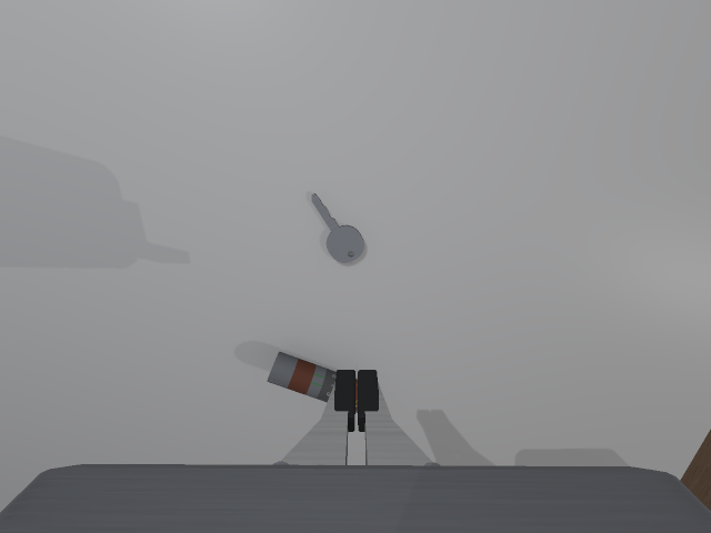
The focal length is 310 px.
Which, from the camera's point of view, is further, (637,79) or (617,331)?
(617,331)

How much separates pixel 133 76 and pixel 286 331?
172 mm

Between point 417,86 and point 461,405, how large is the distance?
8.57 inches

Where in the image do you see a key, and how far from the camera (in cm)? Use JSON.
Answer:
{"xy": [340, 237], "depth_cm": 19.1}

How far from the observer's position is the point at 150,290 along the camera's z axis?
0.21m

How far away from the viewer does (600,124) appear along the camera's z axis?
0.17 meters

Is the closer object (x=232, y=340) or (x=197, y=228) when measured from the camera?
(x=197, y=228)

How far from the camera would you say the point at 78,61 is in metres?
0.17

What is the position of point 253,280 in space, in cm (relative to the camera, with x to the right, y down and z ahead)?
(-6.7, 0.9, 20.4)

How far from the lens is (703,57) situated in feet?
0.53

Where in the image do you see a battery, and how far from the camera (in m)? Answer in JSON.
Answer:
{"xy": [304, 378], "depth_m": 0.205}

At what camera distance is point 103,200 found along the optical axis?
19.0cm

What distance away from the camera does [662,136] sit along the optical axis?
0.566ft

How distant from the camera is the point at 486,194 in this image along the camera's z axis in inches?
7.26

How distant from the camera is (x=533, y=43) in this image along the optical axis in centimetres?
16.0

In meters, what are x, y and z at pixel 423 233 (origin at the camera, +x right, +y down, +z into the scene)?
(0.043, -0.020, 0.192)

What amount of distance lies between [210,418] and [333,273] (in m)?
0.15

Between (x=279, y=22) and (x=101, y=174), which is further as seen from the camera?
(x=101, y=174)

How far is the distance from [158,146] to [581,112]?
239 mm
